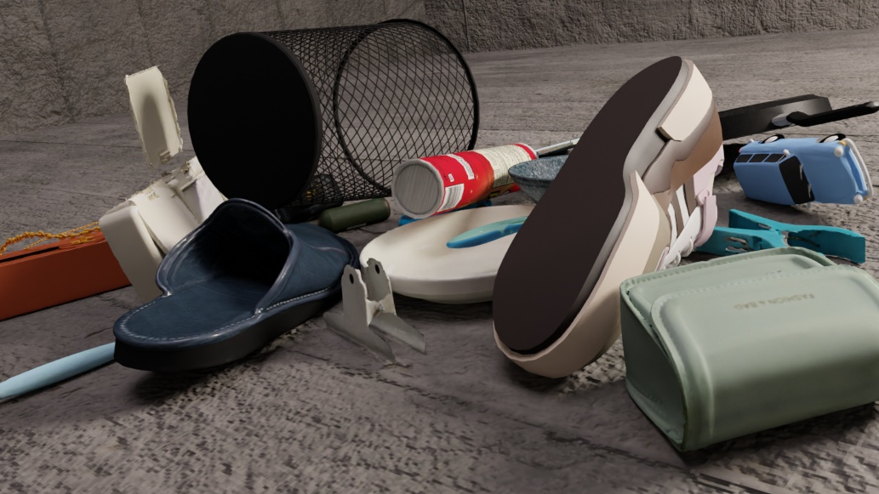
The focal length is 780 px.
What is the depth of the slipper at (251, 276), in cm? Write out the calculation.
Edges: (146, 369), (312, 222)
Actual size across the line of sight ≈ 16.5 cm
Apparent size = sqrt((312 - 146)^2 + (369 - 222)^2) = 222 px
Distance from the camera = focal length * actual size / apparent size = 780 * 16.5 / 222 = 58.0 cm
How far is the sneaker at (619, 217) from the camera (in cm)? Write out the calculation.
Edges: (705, 77), (514, 363)
Actual size across the line of sight ≈ 23.9 cm
Apparent size = sqrt((705 - 514)^2 + (363 - 77)^2) = 344 px
Distance from the camera = focal length * actual size / apparent size = 780 * 23.9 / 344 = 54.2 cm
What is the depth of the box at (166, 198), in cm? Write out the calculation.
Edges: (156, 67), (142, 300)
Actual size across the line of sight ≈ 19.1 cm
Apparent size = sqrt((156 - 142)^2 + (300 - 67)^2) = 233 px
Distance from the camera = focal length * actual size / apparent size = 780 * 19.1 / 233 = 63.9 cm
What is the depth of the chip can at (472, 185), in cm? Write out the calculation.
Edges: (392, 181), (537, 156)
Actual size across the line of sight ≈ 14.0 cm
Apparent size = sqrt((537 - 392)^2 + (181 - 156)^2) = 147 px
Distance from the camera = focal length * actual size / apparent size = 780 * 14.0 / 147 = 74.3 cm
